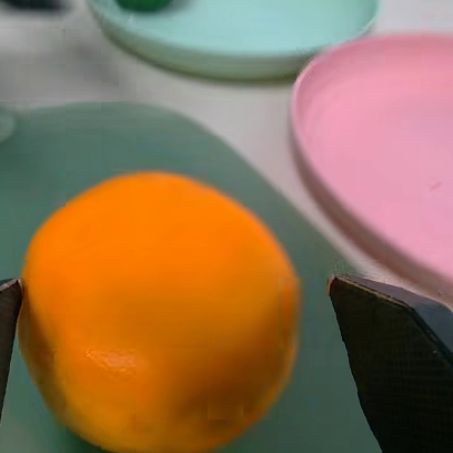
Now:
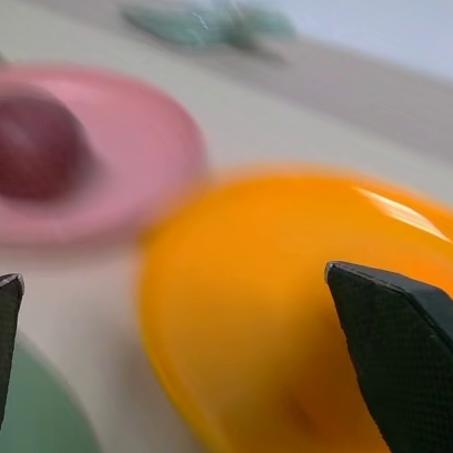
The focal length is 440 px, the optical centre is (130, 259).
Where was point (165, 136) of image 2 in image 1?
out of view
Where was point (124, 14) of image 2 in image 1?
out of view
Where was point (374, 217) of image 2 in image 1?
out of view
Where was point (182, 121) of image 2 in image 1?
out of view
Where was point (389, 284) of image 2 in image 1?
on the gripper
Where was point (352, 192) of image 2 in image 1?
out of view
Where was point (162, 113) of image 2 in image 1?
out of view
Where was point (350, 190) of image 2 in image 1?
out of view
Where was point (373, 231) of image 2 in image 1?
out of view
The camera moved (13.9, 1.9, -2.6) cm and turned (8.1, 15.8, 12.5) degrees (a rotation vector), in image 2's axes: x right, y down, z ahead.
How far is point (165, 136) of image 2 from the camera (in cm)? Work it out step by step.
Match in image 1: out of view, so can't triangulate
Depth ≈ 30.0 cm
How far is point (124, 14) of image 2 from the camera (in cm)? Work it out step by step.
Match in image 1: out of view, so can't triangulate
Depth ≈ 52.4 cm
